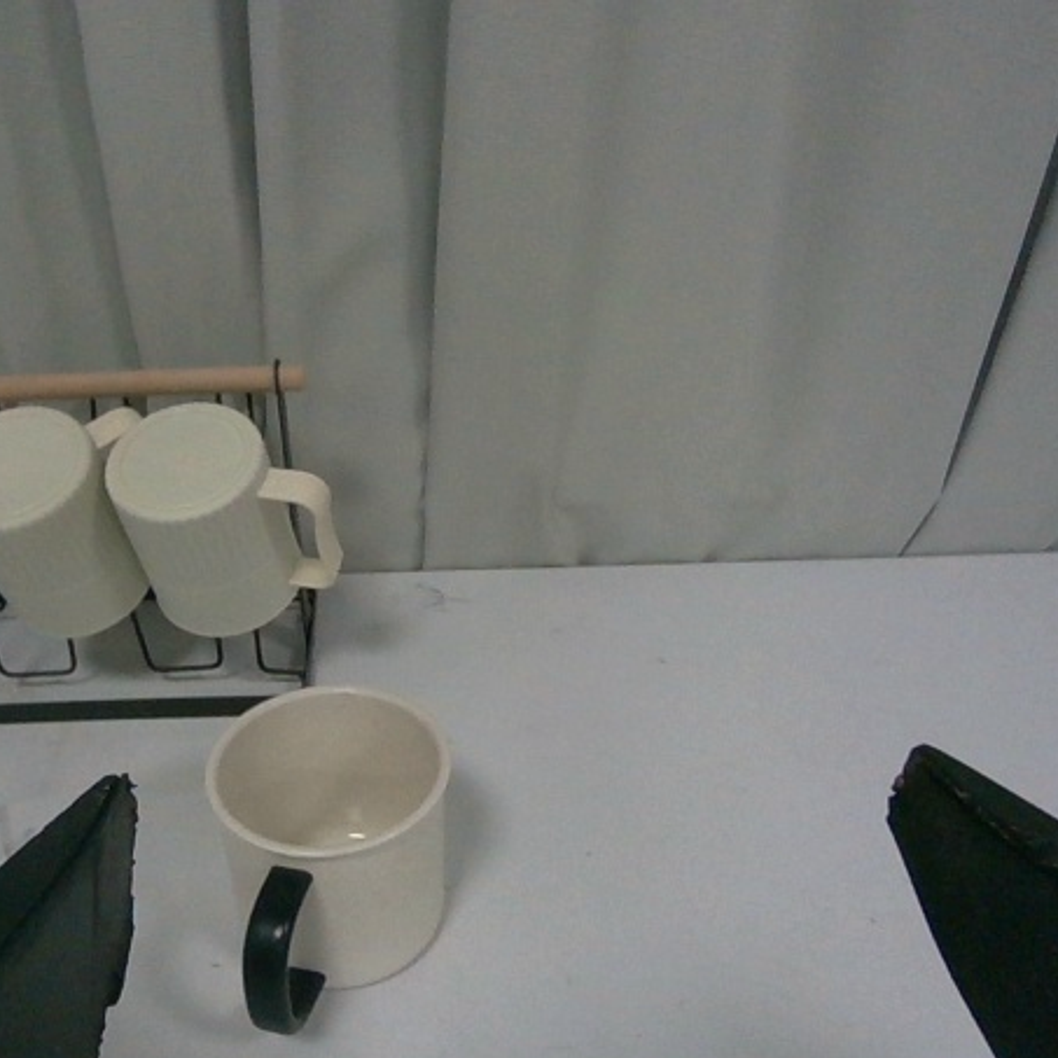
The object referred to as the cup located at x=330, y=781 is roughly 12.1 cm long.
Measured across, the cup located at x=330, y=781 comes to 8.0 cm.
